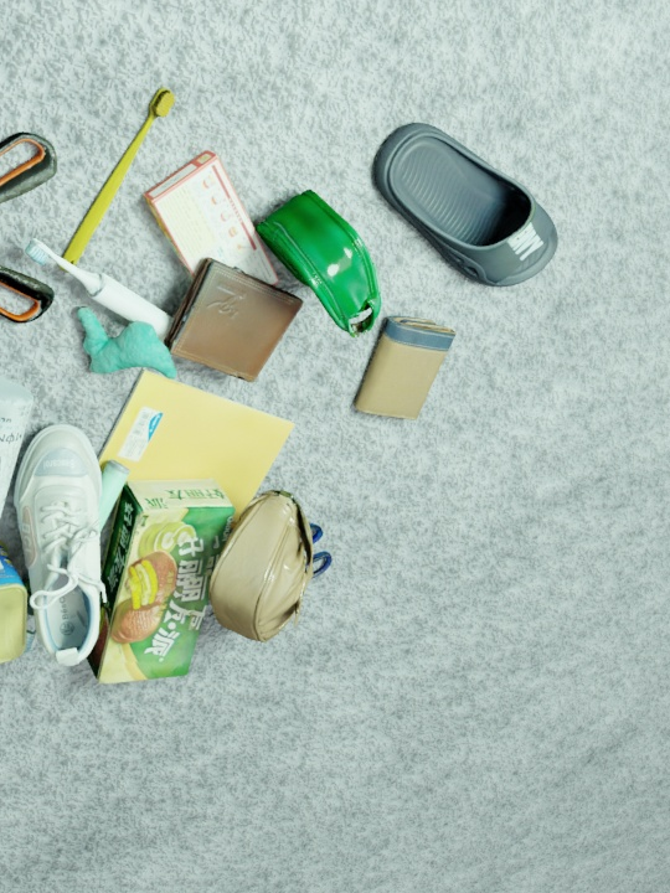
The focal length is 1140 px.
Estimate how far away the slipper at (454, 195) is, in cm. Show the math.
Opposite edges: (379, 147), (545, 266)
Physical size parallel to the image plane ≈ 21.5 cm
Size in the image = √((545 - 379)² + (266 - 147)²) = 204 px
Depth = focal length · physical size / size in the image = 1140 · 21.5 / 204 = 120.1 cm
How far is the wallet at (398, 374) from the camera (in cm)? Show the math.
Opposite edges: (422, 319), (386, 417)
Physical size parallel to the image plane ≈ 11.8 cm
Size in the image = √((422 - 386)² + (417 - 319)²) = 104 px
Depth = focal length · physical size / size in the image = 1140 · 11.8 / 104 = 129.3 cm
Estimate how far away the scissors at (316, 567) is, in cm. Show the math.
Opposite edges: (213, 615), (322, 527)
Physical size parallel to the image plane ≈ 16.8 cm
Size in the image = √((322 - 213)² + (615 - 527)²) = 140 px
Depth = focal length · physical size / size in the image = 1140 · 16.8 / 140 = 136.8 cm
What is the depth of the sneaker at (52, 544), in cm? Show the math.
Opposite edges: (59, 424), (59, 664)
Physical size parallel to the image plane ≈ 23.8 cm
Size in the image = 664 - 424 = 240 px
Depth = focal length · physical size / size in the image = 1140 · 23.8 / 240 = 113.0 cm
